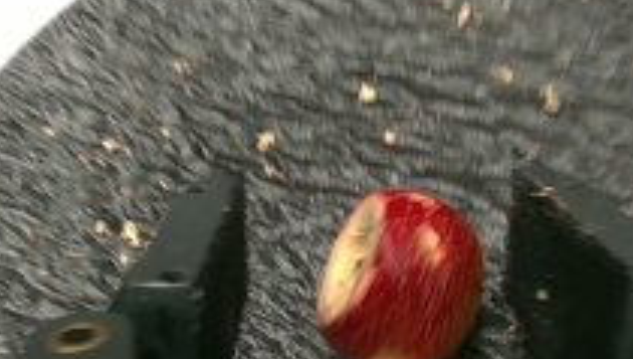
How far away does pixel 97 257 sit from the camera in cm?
15.0

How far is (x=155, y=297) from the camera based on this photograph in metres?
0.07

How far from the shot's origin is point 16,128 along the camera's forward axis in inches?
6.58

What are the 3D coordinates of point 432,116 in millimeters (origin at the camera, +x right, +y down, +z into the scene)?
(26, -14, 147)

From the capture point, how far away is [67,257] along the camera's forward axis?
151 millimetres

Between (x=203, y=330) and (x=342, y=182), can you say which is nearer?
(x=203, y=330)

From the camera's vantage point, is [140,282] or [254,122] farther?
[254,122]

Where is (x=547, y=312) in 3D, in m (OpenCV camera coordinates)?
(0.031, 0.018, 0.086)

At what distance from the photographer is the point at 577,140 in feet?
0.43

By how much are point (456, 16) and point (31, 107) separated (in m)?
0.11

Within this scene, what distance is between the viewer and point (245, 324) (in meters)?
0.13

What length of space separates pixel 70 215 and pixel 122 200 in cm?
1.3

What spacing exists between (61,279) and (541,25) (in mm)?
122

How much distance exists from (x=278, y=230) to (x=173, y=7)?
0.07 metres

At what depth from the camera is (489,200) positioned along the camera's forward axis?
0.13 metres

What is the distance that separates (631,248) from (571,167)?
2.39 inches

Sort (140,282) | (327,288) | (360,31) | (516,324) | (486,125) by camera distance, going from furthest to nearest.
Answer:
1. (360,31)
2. (486,125)
3. (516,324)
4. (327,288)
5. (140,282)

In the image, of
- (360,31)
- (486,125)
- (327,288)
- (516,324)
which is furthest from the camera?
(360,31)

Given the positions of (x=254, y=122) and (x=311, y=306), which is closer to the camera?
(x=311, y=306)

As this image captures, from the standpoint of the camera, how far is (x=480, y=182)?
5.33 inches

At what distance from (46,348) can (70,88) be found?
0.396ft

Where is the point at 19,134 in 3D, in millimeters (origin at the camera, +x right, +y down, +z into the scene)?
(-75, -12, 166)

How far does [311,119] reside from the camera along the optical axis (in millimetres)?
155
